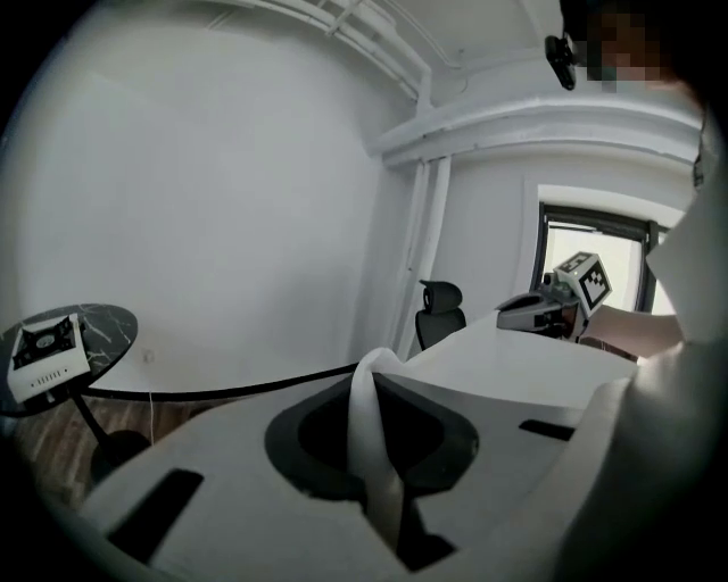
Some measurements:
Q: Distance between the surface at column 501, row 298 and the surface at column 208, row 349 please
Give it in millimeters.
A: 1894 mm
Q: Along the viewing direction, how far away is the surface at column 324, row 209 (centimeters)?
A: 115.1 cm
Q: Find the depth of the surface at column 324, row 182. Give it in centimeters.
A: 109.8 cm
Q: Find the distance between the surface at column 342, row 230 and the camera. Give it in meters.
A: 1.281 m
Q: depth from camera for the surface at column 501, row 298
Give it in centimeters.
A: 93.0 cm
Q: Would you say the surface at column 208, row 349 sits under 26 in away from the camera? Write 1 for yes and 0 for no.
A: 0
